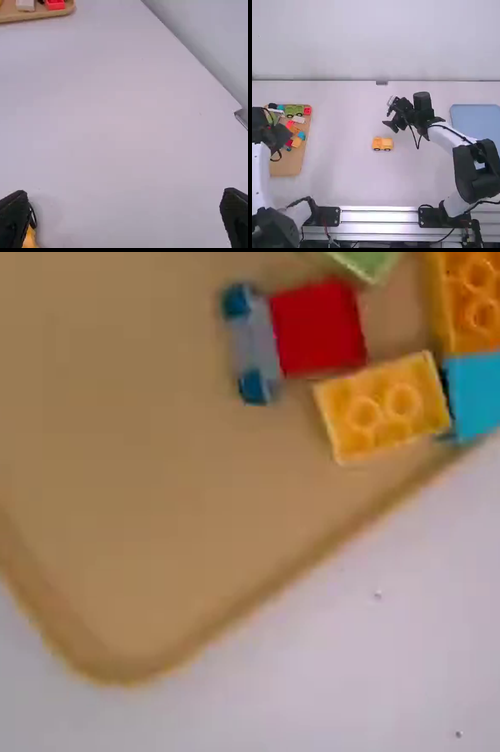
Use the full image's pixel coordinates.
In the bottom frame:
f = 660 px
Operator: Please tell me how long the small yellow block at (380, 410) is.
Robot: About 0.049 metres, I think.
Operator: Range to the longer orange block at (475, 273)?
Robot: Maybe 0.264 metres.
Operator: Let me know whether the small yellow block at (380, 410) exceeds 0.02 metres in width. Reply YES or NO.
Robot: YES
